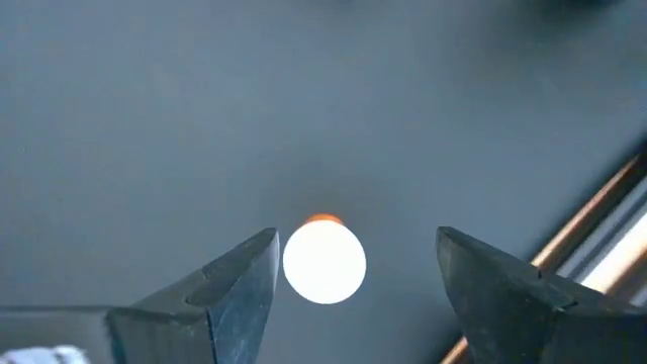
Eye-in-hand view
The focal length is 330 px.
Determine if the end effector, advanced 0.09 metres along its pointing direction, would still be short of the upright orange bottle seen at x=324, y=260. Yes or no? no
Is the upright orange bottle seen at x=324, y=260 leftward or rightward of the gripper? left
